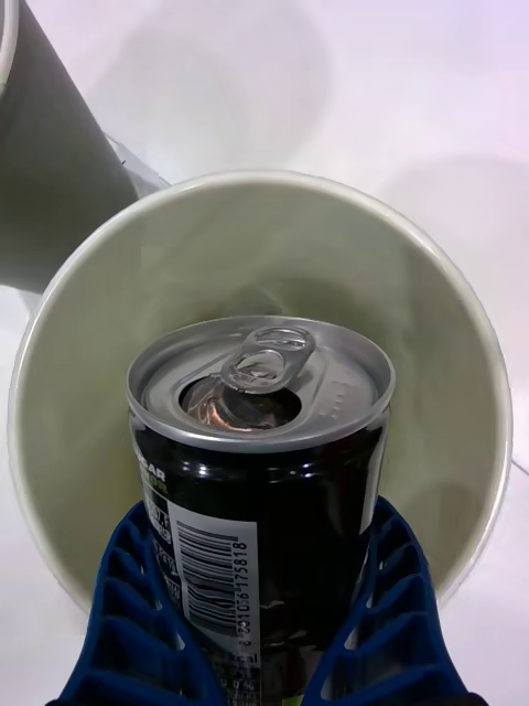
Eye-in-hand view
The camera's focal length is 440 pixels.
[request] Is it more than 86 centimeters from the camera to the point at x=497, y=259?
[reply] No.
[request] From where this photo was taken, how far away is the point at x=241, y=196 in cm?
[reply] 19.5 centimeters.
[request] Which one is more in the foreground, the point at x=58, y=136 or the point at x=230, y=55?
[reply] The point at x=58, y=136.
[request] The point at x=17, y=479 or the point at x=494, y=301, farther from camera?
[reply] The point at x=494, y=301.
